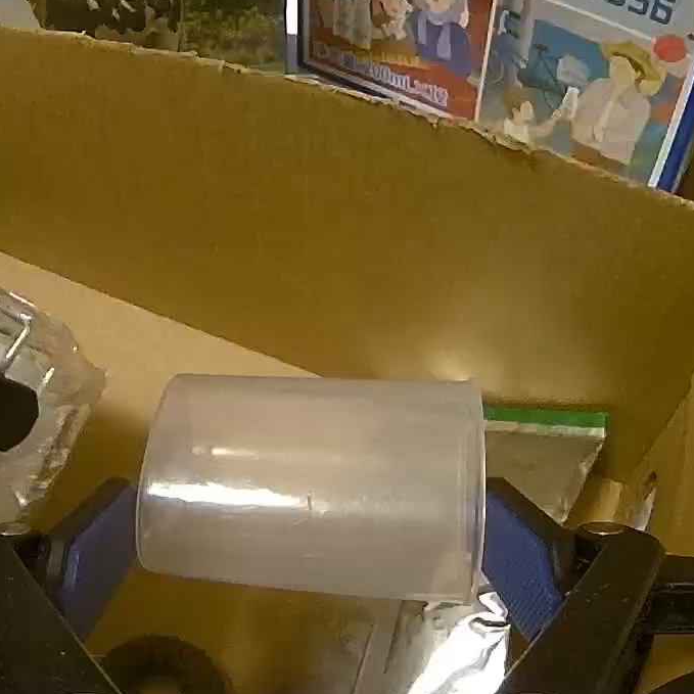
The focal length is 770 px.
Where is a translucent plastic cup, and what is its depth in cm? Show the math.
Position in the image: (321, 486)
Endpoints: (141, 482), (484, 492)
Span in pixels = sqrt((484 - 141)^2 + (492 - 482)^2) = 343 px
True span ≈ 6.3 cm
Distance from the camera = focal length * true span / span in pixels = 770 * 6.3 / 343 = 14.1 cm
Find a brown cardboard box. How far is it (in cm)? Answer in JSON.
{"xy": [207, 218], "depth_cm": 25.5}
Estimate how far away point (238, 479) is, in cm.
13.7
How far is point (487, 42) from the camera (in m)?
0.351
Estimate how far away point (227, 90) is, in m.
0.211
